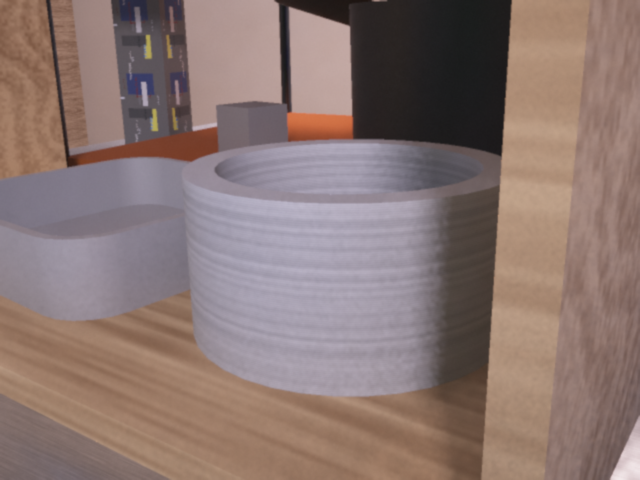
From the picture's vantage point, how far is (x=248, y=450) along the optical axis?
14.3 centimetres

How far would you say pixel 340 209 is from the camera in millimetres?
150

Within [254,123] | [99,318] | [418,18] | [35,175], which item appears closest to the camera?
[99,318]

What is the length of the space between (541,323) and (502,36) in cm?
26.5

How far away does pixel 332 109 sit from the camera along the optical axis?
148.00 inches

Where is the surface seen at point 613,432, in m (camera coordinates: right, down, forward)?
(0.061, 0.040, 0.140)

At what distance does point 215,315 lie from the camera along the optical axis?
17.5 centimetres

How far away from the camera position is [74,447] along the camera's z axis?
161 mm

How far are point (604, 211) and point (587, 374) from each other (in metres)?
0.03

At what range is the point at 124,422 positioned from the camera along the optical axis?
6.08 inches

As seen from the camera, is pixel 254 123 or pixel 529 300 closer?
pixel 529 300

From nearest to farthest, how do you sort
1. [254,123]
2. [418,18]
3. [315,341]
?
1. [315,341]
2. [418,18]
3. [254,123]

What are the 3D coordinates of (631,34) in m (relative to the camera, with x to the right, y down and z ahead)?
(0.044, -0.029, 0.096)

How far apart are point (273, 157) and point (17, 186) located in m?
0.14

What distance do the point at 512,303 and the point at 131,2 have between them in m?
0.54

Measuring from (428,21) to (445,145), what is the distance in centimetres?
13.6

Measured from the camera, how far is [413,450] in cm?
14.2

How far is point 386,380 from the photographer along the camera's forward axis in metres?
0.16

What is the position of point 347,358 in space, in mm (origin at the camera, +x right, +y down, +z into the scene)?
(7, 28, 161)

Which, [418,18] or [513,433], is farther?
[418,18]

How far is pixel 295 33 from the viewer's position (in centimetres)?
374.6
